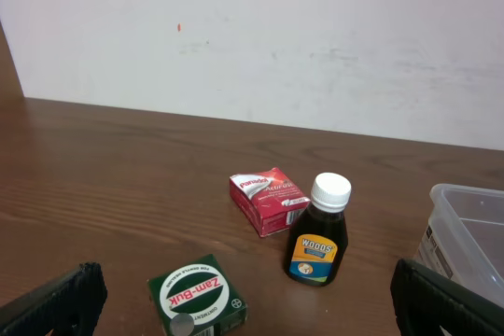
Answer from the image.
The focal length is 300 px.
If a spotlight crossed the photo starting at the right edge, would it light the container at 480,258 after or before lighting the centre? before
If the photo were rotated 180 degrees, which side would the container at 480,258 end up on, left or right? left
